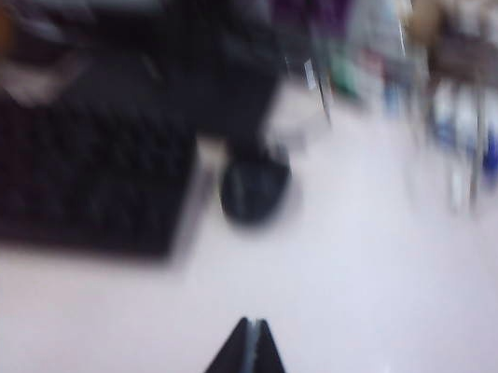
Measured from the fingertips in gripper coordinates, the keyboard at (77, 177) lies 15.3 centimeters left, 8.8 centimeters down and 20.1 centimeters forward.
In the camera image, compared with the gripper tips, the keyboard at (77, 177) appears higher.
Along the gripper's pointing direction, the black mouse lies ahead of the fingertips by 23.2 centimeters.
